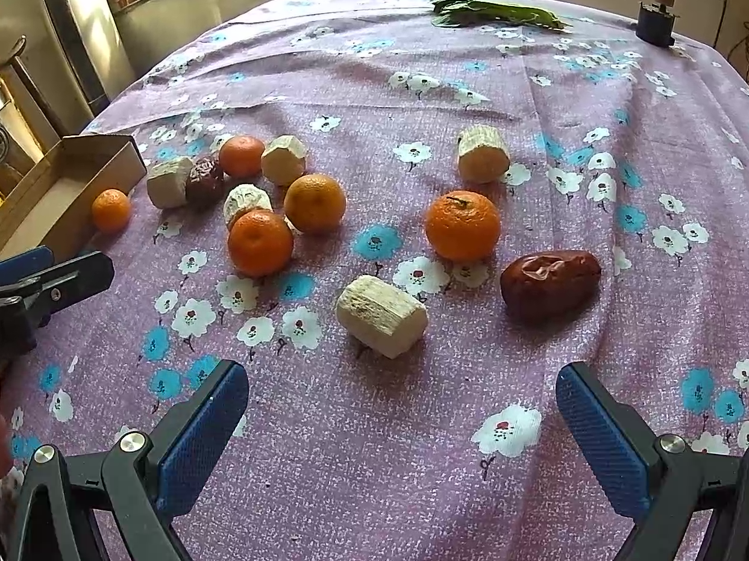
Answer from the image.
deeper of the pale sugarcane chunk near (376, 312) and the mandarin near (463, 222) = The mandarin
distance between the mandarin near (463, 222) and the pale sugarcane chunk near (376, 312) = 2 inches
